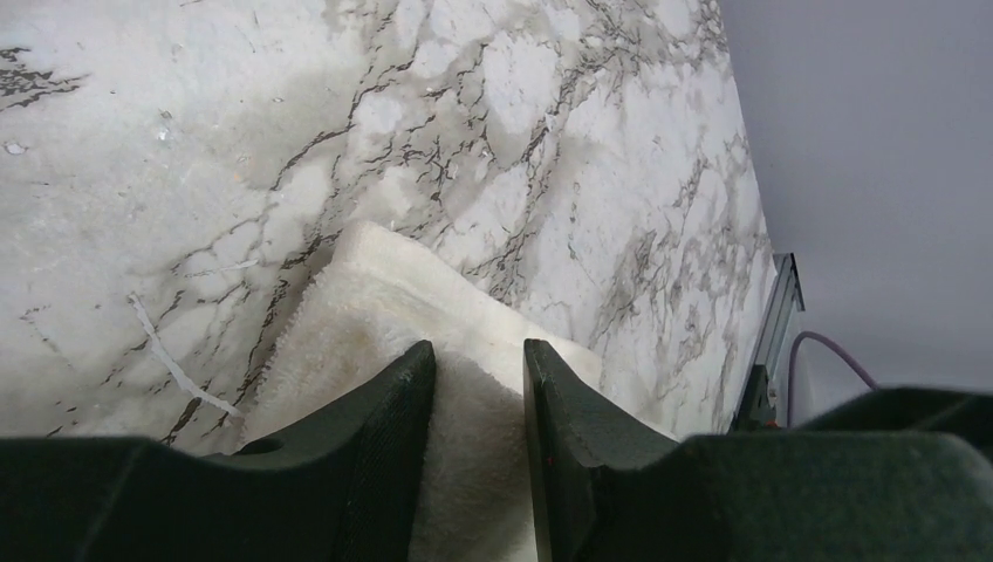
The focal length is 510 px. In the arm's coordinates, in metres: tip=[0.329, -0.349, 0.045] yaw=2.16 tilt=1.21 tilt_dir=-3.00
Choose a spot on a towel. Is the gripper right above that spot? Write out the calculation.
Towel: pixel (388, 299)
Where the gripper would land: (473, 350)
Error right in the picture: about -0.019 m
Error up in the picture: about 0.015 m
Picture right, in the arm's axes = (cos(yaw), sin(yaw)) = (cos(2.16), sin(2.16)) = (-0.556, 0.831)
Picture up, in the arm's axes = (-sin(yaw), cos(yaw)) = (-0.831, -0.556)
Move = error right * picture right + error up * picture up = -0.019 * (-0.556, 0.831) + 0.015 * (-0.831, -0.556) = (-0.002, -0.024) m
New position = tip + move = (0.329, -0.349) + (-0.002, -0.024) = (0.327, -0.373) m
Distance to move = sqrt((-0.002)^2 + (-0.024)^2) = 0.024 m
Lined up (within 0.02 m)? 0.024 >= 0.02, so no
